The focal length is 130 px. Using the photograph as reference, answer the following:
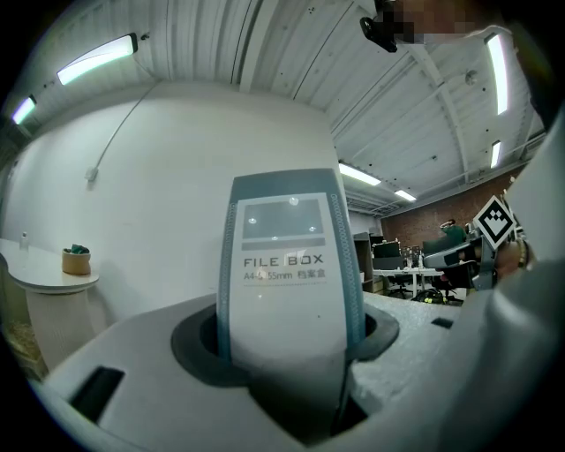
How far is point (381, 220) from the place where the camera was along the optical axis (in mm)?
5042

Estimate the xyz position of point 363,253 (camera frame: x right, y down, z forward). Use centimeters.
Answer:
(55.6, 20.9, 85.0)

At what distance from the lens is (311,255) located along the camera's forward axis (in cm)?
7.7

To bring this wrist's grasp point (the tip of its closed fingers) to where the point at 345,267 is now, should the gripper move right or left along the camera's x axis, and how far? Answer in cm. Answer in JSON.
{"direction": "right", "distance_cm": 2.8}

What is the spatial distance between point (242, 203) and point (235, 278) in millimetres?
53

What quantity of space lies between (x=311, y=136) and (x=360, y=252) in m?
1.090

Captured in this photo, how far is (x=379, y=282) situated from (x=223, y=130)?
358.3cm

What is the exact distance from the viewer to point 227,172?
727mm

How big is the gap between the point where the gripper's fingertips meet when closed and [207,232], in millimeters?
646

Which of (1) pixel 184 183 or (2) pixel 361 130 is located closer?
(1) pixel 184 183

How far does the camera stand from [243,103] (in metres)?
0.907

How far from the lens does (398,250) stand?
2.038m

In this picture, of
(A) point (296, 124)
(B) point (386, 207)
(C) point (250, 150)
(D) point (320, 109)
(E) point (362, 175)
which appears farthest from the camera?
(B) point (386, 207)

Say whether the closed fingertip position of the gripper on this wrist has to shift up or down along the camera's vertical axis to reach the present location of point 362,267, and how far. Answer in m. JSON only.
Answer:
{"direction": "down", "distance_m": 0.255}

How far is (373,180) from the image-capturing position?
216.5cm

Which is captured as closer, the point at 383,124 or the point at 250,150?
the point at 250,150

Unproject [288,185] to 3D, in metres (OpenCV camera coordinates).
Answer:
(0.003, -0.029, 0.097)

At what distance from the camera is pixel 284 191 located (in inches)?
3.78

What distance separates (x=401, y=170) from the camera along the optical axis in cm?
239.9

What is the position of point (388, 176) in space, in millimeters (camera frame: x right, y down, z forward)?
(2552, -1182, 2666)

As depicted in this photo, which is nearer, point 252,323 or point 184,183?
point 252,323

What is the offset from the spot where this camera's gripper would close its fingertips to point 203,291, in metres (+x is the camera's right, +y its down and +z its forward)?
(-0.400, 0.274, 0.437)

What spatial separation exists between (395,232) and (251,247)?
6.337m

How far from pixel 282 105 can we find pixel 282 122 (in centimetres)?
31.0

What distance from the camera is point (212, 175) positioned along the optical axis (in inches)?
27.20

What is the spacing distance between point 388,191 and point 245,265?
4.350 meters

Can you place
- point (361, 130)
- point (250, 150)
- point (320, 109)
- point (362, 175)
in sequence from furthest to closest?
point (362, 175), point (361, 130), point (320, 109), point (250, 150)
